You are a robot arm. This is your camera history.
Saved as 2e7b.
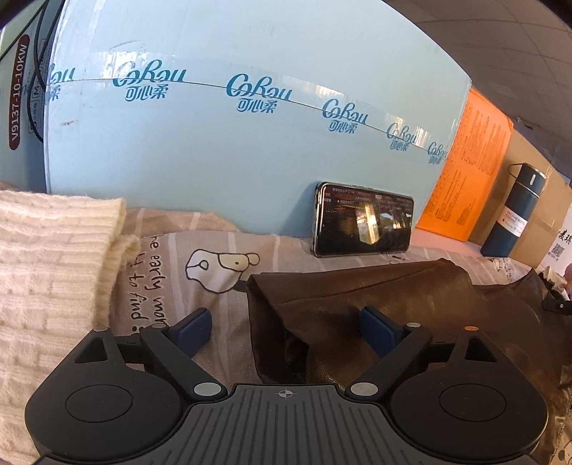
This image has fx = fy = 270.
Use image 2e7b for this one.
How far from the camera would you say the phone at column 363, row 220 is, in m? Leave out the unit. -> 0.280
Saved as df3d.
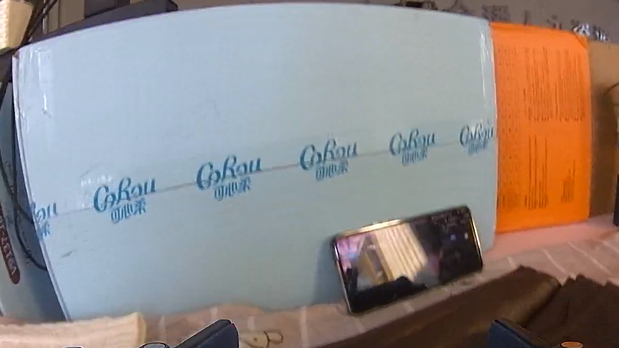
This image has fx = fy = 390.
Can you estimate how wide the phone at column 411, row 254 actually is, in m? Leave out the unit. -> 0.071
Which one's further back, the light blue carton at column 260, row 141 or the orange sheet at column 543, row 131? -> orange sheet
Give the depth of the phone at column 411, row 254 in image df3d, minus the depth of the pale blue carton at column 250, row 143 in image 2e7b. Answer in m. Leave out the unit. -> 0.159
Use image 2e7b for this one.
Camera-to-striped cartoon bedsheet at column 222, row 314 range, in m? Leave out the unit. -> 0.154
